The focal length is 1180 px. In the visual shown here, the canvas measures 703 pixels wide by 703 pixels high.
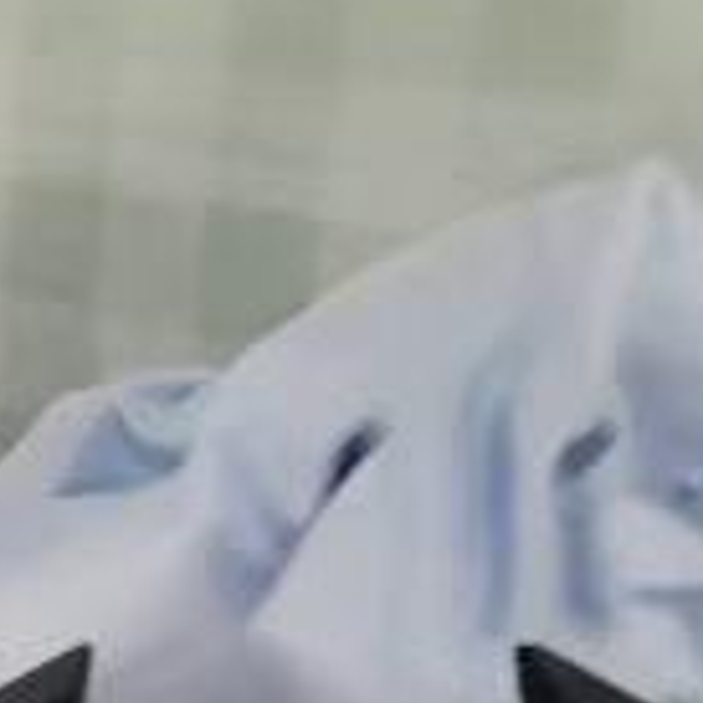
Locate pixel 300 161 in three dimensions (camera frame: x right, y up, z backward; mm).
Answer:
(-16, 57, -358)

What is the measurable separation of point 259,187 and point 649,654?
177 millimetres

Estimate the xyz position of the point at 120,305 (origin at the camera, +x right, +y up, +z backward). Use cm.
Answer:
(-7.6, 1.5, -38.6)

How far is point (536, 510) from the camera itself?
314 mm

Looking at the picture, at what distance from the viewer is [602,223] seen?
0.317 m

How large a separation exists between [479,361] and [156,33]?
0.496 feet

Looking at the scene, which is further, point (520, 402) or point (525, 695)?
point (520, 402)

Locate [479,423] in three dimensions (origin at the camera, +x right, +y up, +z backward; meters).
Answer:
(0.034, -0.019, -0.317)

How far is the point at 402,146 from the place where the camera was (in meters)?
0.344

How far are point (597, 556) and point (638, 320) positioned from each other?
0.208 feet

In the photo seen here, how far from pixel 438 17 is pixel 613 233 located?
0.079 metres

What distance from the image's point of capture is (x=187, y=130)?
0.374 meters

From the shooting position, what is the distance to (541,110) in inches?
12.87

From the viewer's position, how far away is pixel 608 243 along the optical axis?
0.316 metres

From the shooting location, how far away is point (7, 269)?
406mm

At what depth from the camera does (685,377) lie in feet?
1.028

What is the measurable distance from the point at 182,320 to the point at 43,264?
0.059 metres

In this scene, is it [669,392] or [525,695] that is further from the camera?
[669,392]

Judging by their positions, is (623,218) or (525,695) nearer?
(525,695)

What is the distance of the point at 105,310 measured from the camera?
1.275 feet

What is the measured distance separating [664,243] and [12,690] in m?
0.210
